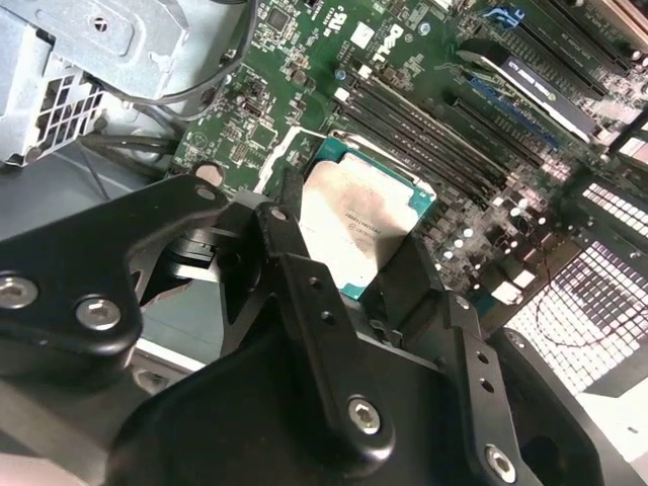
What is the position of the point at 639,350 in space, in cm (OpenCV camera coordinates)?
(19.5, 6.8, 24.3)

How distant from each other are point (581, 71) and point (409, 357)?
29.3 cm

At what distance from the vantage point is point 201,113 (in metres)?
0.295

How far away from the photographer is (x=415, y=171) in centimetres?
32.0

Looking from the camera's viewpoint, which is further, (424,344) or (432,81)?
(432,81)

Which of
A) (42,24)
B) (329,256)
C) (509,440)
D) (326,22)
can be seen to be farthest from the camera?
(326,22)

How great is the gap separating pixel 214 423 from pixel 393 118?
0.902ft

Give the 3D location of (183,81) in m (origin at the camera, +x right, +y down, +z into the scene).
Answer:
(-0.104, -0.119, 0.297)

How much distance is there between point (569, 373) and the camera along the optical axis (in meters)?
0.279

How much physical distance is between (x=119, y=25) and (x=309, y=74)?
0.128 metres

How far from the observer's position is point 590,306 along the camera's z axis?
0.946 feet

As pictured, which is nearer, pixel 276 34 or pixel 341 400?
pixel 341 400

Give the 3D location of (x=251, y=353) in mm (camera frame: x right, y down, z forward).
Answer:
(-13, 21, 73)

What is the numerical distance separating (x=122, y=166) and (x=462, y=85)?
0.903 ft

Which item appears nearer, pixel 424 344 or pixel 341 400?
pixel 341 400

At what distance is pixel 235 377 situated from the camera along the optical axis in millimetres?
67

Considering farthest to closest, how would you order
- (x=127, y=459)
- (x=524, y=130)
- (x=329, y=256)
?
(x=524, y=130) → (x=329, y=256) → (x=127, y=459)

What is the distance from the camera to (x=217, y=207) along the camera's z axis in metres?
0.103

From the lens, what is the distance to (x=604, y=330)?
270 mm

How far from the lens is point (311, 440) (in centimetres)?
6.2

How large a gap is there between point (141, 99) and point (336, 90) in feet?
0.408

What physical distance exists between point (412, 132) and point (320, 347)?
26.3 centimetres

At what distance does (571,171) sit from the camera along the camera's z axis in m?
0.324
